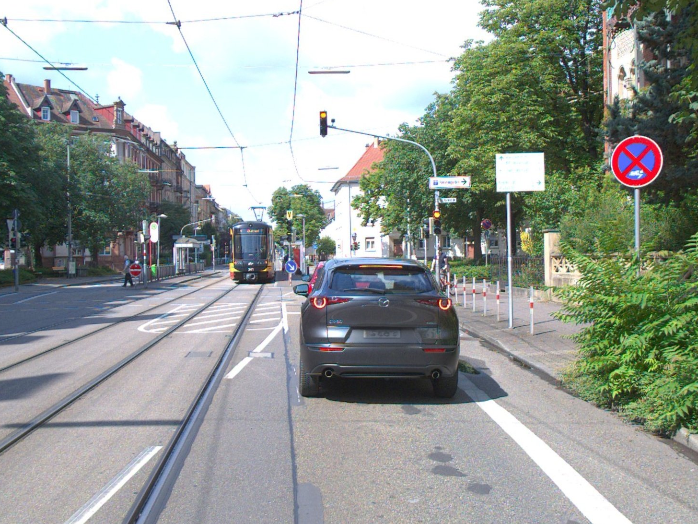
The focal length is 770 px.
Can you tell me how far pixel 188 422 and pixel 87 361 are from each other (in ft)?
16.4

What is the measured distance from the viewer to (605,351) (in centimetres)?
883

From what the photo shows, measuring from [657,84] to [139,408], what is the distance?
10.1 m

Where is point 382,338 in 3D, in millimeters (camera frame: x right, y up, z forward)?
(357, -771, 8204)

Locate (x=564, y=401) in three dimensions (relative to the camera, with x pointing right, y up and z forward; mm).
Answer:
(2425, -1498, 8717)

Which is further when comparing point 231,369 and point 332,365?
point 231,369

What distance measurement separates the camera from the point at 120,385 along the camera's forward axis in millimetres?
9537

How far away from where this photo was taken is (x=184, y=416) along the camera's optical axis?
7.59 m

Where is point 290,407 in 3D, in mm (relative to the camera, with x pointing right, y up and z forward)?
(-608, -1444, 8069)

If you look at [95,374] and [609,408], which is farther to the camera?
[95,374]

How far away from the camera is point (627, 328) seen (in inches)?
329

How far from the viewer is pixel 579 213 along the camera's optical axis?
891 inches

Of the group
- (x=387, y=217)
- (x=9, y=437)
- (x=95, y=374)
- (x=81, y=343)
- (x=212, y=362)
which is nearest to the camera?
(x=9, y=437)

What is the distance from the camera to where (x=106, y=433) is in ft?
22.6

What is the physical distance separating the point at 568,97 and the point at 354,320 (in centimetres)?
2970

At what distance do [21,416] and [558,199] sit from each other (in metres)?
18.3

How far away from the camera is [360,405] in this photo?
26.8 feet

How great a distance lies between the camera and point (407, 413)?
777 cm

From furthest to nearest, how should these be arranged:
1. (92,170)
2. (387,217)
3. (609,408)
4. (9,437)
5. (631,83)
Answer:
(387,217) → (92,170) → (631,83) → (609,408) → (9,437)

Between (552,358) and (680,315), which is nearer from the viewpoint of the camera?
(680,315)

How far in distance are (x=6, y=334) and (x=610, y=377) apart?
1315 centimetres

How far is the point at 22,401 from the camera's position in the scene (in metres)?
8.42

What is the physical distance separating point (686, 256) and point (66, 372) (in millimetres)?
7945
